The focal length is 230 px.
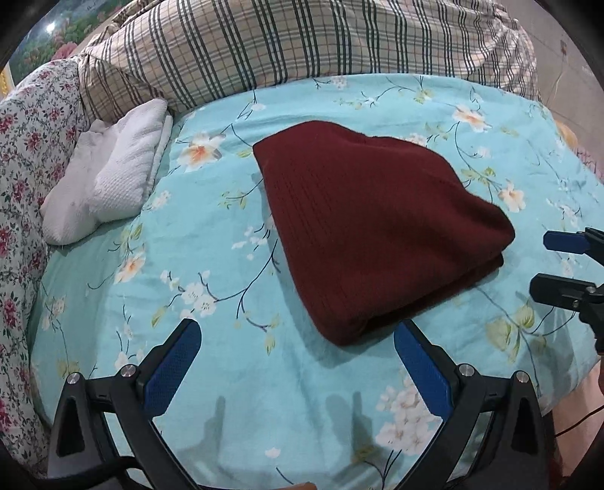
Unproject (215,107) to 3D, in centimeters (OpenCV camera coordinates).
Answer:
(-18.5, -32.9, 42.8)

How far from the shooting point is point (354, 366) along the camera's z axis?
17.0cm

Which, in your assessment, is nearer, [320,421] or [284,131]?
[320,421]

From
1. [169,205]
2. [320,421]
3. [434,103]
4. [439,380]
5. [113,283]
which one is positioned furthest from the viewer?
[434,103]

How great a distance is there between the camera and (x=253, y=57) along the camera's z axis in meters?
0.37

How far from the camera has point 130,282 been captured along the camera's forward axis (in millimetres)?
248

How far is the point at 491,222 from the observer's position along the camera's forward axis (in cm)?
17.0

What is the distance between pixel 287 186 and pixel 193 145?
0.29 metres

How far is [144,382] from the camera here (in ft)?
0.19

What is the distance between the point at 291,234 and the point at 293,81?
0.44 m

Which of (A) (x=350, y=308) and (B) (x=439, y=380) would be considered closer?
(B) (x=439, y=380)

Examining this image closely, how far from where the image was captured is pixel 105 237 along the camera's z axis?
0.31 meters

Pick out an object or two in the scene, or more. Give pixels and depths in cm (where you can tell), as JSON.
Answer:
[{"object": "white towel", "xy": [108, 173], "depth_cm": 29.3}, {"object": "white floral quilt", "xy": [26, 158]}, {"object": "folded garment", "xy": [373, 226], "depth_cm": 17.3}, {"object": "bedsheet", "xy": [211, 377], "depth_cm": 17.8}, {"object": "beige plaid blanket", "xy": [302, 41]}]

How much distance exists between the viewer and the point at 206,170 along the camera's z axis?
353mm

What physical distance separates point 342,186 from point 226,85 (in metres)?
0.44

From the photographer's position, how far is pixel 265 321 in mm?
205

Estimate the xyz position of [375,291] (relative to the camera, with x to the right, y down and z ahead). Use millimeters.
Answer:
(55, 27, 156)

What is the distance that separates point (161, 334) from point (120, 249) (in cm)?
18.3
